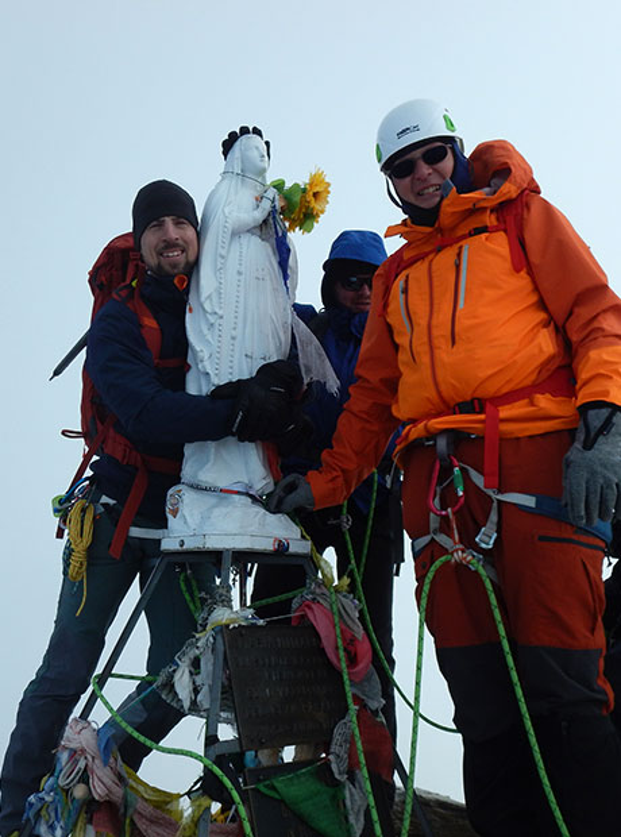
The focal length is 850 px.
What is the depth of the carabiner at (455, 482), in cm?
286.1
